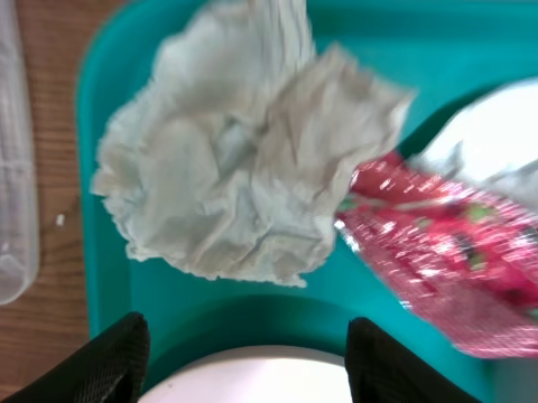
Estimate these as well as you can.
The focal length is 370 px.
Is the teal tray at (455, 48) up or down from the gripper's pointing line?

You'd move up.

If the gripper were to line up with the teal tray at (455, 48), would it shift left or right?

That's right.

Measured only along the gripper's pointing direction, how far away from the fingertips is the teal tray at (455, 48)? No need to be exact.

0.08 m or so.

